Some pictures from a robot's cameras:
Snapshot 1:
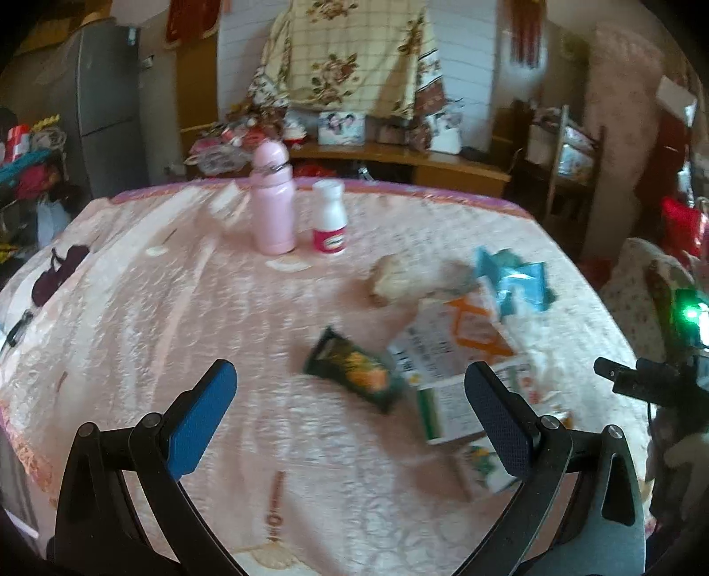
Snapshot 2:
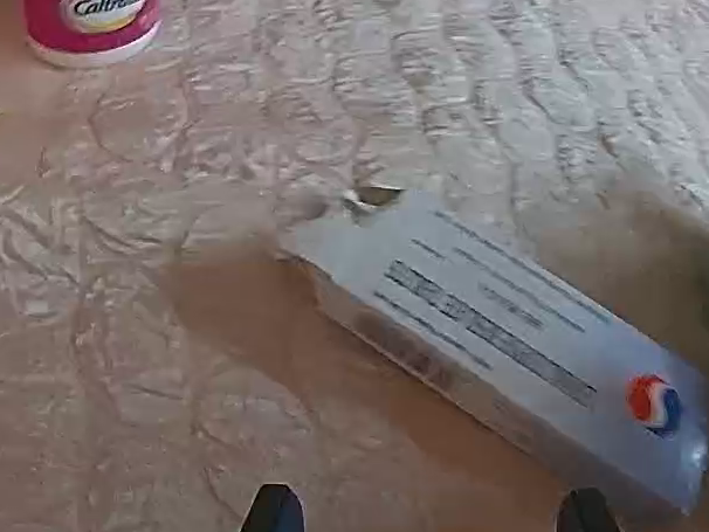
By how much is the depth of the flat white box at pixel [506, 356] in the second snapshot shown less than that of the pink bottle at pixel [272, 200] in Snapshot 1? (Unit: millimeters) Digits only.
173
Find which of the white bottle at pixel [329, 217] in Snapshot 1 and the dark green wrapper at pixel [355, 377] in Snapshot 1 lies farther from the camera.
white bottle
